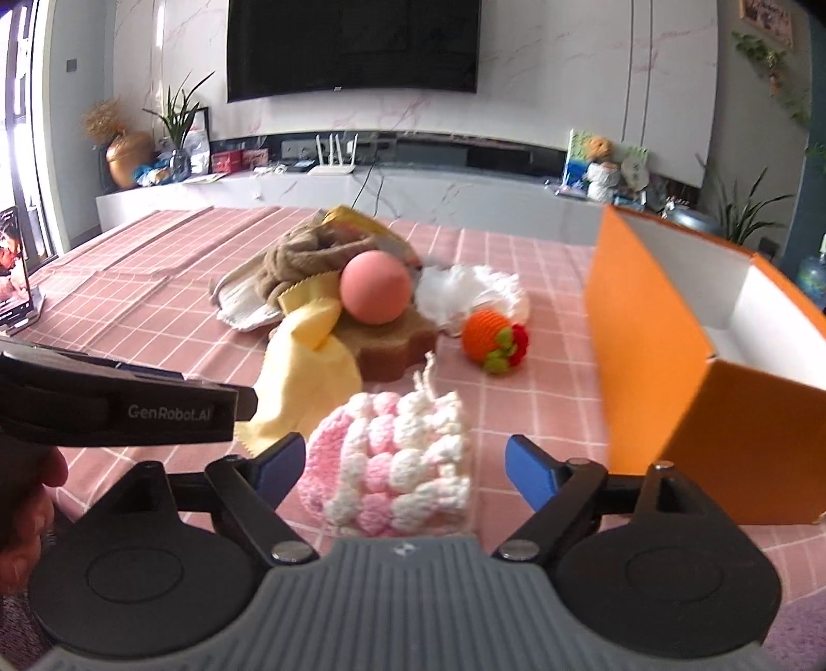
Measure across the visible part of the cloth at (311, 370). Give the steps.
Real size: about 6.7 cm
Opposite edges: (265, 354), (361, 388)
Size in pixels = sqrt((361 - 265)^2 + (388 - 354)^2) = 102 px
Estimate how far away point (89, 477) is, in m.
0.188
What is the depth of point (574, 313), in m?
0.382
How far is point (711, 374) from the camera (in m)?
0.123
